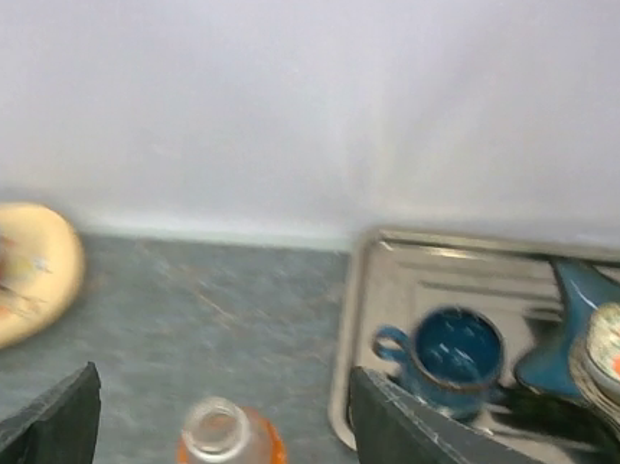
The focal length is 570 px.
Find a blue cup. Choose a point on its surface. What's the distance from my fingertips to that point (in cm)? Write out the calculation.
Where the fingertips would meet: at (225, 382), depth ≈ 14.9 cm
Blue cup: at (452, 359), depth ≈ 48.5 cm
Ahead = object depth − fingertip depth = 48.5 − 14.9 = 33.6 cm
Right of the fingertips ≈ 19.1 cm
Down from the fingertips ≈ 2.7 cm
Total distance = √(ahead² + right² + down²) = √(33.6² + 19.1² + 2.7²) = 38.7 cm
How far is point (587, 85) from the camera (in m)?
0.454
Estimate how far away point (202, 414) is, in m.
0.282
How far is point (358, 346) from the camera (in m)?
0.535
